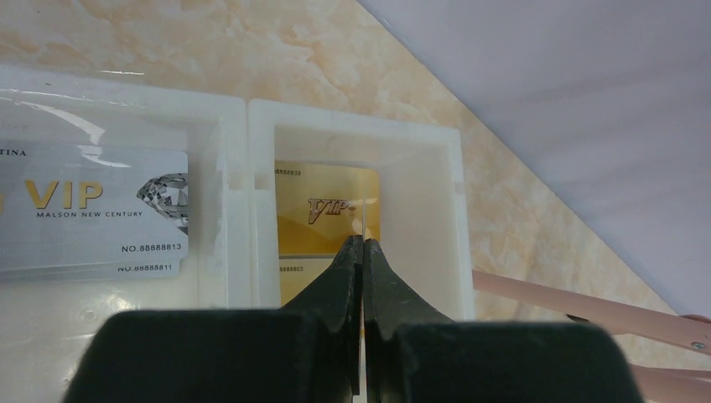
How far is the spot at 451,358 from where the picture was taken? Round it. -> That's 0.03m.
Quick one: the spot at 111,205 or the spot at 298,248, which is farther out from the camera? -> It's the spot at 298,248.
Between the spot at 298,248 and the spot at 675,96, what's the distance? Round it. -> Straight line: 0.28m.
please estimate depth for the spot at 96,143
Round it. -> Close to 0.16m.
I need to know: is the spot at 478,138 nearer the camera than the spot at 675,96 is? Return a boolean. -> False
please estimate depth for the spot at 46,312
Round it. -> About 0.17m from the camera.
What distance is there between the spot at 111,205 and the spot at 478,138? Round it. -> 0.29m
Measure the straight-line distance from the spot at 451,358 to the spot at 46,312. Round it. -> Somewhere around 0.21m.
